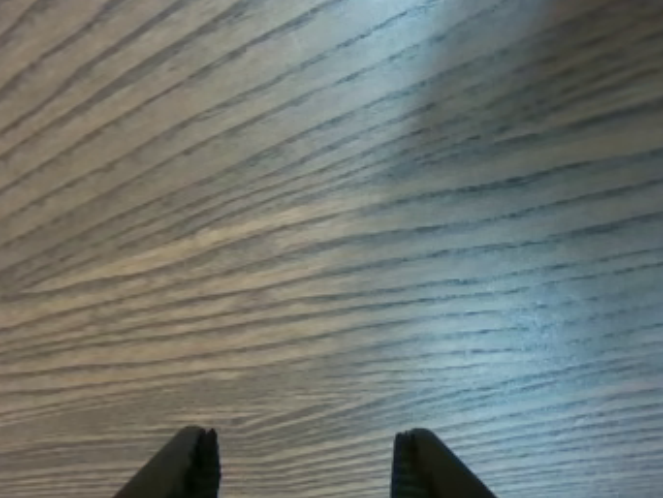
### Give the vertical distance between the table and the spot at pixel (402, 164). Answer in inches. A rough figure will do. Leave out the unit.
0

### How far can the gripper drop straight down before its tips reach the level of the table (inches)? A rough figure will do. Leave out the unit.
4

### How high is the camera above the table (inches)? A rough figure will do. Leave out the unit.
6

